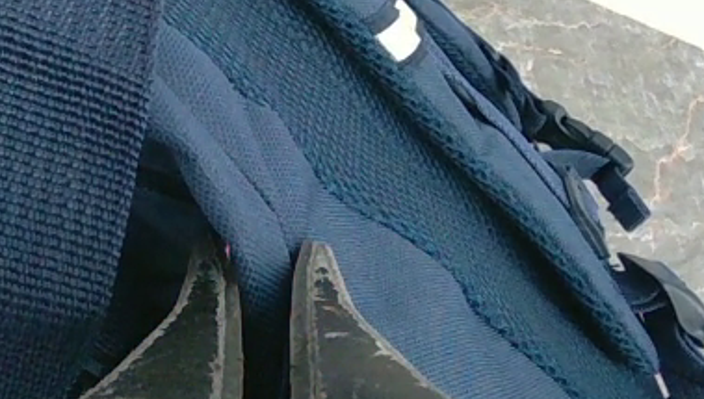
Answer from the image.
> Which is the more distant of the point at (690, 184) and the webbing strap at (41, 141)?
I'd go with the point at (690, 184).
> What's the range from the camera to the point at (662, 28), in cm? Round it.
It's about 77 cm away.
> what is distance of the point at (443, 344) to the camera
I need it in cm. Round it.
19 cm or so.
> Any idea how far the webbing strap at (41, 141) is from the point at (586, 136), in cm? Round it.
Best guess: 30 cm.
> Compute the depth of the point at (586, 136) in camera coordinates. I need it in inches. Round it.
14 in.
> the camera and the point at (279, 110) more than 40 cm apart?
No.
